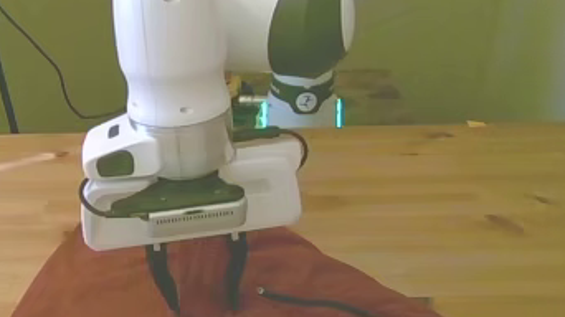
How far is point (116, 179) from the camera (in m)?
0.549
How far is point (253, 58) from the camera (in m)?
0.551
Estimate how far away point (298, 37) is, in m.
0.519
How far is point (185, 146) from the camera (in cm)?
52.0
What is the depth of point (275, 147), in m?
0.573
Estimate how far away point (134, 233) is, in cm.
58.7
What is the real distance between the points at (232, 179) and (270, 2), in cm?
15.4
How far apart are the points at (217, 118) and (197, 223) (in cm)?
11.2
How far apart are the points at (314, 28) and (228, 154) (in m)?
0.125
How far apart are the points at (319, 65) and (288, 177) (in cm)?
10.2
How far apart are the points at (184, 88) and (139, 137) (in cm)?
6.1
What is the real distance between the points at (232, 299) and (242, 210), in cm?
10.9
